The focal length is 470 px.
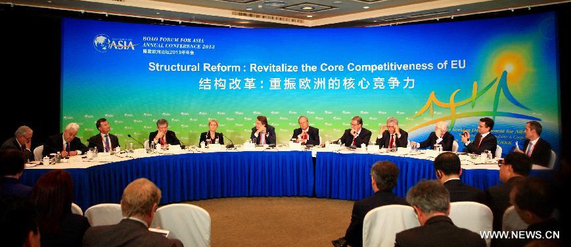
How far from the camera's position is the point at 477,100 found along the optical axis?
8.15 meters

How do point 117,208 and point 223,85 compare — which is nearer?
point 117,208

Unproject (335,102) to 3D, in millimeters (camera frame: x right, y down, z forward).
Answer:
(969, -414, 9203)

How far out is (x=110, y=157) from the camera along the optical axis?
230 inches

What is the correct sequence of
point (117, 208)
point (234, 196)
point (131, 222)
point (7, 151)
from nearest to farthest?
1. point (131, 222)
2. point (117, 208)
3. point (7, 151)
4. point (234, 196)

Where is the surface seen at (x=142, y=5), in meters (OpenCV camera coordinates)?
(-2.31, -1.90, 7.64)

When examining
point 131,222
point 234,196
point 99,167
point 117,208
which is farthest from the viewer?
point 234,196

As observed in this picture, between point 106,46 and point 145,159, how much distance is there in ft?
9.81

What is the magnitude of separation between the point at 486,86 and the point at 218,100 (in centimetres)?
479

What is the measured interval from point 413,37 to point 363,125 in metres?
1.88

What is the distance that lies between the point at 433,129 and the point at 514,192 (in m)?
6.67

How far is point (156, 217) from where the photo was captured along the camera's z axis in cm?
295

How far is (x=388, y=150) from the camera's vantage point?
660 centimetres

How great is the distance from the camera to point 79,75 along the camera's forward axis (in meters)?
7.86

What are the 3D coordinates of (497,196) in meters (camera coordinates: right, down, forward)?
(1.49, 0.52, 3.34)

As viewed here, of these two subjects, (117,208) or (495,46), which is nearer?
(117,208)

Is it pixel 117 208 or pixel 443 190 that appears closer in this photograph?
pixel 443 190

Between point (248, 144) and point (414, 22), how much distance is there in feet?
13.5

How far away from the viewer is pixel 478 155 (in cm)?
596

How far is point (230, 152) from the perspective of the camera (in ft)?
22.1

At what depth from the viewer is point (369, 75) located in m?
8.98

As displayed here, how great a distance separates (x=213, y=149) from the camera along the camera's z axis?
22.5 ft

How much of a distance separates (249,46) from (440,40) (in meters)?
3.50
